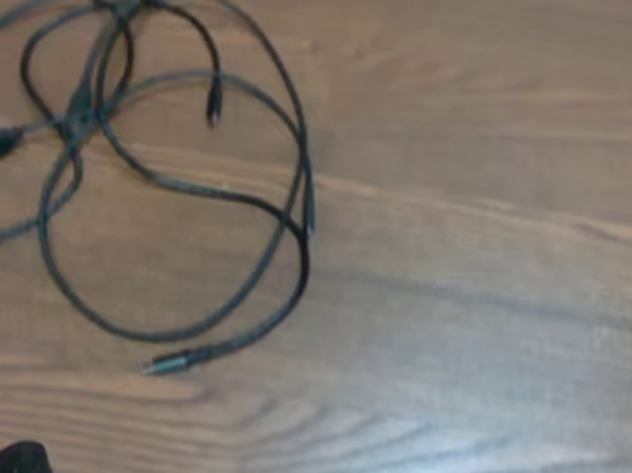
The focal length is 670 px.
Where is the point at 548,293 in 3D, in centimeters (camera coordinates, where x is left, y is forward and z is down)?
(-15.6, 43.4, 3.8)

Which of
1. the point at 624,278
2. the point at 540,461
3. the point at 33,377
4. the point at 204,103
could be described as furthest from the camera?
the point at 204,103

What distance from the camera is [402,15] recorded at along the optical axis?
551 millimetres

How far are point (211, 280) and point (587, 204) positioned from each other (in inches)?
10.61

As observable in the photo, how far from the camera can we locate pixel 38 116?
498 millimetres

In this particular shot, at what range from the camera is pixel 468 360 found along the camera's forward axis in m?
0.412

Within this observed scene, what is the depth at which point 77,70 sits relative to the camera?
51.8cm

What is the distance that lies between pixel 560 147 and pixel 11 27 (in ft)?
1.404

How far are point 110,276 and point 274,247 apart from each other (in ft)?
0.343

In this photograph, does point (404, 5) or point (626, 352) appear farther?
point (404, 5)

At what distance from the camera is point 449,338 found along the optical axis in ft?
1.375

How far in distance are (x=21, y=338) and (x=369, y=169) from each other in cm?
24.7

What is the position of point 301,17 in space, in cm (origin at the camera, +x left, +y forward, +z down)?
(1.0, 54.8, -17.7)

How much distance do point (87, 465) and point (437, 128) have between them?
0.322 metres

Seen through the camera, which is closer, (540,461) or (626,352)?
(540,461)

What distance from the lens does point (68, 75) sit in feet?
1.694

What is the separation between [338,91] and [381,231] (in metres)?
0.124

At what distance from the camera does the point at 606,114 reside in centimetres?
50.6

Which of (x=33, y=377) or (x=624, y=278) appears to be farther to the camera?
(x=624, y=278)

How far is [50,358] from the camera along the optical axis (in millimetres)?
413

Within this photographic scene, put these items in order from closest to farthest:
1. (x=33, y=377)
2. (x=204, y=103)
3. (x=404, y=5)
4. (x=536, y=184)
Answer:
1. (x=33, y=377)
2. (x=536, y=184)
3. (x=204, y=103)
4. (x=404, y=5)

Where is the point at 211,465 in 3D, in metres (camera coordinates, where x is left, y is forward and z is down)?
(0.058, 0.383, 0.130)

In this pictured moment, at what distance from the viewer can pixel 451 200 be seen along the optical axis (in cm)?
46.7
